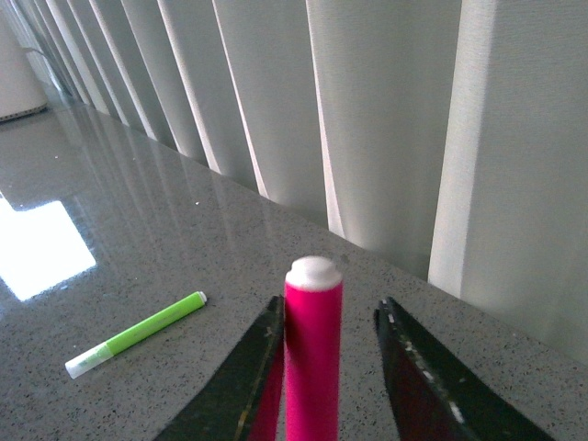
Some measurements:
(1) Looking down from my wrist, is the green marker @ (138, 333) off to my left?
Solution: Yes.
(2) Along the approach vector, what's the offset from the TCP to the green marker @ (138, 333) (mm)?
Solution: 172 mm.
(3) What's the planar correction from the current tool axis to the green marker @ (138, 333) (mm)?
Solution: Left 157 mm; down 193 mm.
